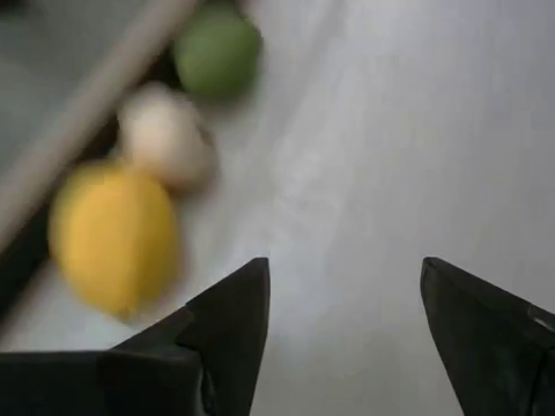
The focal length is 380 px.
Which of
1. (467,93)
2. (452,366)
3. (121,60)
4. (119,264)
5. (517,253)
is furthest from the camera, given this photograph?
(467,93)

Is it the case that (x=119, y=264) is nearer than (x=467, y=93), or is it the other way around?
(x=119, y=264)

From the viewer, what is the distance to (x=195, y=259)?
0.653 feet

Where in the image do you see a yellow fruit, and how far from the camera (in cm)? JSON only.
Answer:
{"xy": [117, 236], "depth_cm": 15.3}

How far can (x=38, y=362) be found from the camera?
3.7 cm

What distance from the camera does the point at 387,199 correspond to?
8.60 inches

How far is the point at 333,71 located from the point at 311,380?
0.193 m

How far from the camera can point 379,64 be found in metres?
0.258

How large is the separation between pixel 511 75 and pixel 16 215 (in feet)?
1.057

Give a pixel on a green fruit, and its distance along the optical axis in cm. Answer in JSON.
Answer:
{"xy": [217, 52], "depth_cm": 20.6}

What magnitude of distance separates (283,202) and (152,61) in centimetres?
11.3

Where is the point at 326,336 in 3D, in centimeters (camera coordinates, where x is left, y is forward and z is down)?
(-2.5, 18.8, 6.5)

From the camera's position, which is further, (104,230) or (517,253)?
(517,253)

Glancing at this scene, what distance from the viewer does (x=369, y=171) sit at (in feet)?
0.738

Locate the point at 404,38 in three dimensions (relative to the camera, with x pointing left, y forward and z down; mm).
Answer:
(-93, 269, -125)

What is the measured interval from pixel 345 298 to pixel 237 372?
0.415ft

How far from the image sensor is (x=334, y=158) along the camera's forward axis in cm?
22.7

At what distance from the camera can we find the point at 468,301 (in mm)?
75

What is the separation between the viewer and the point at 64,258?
15.4 centimetres
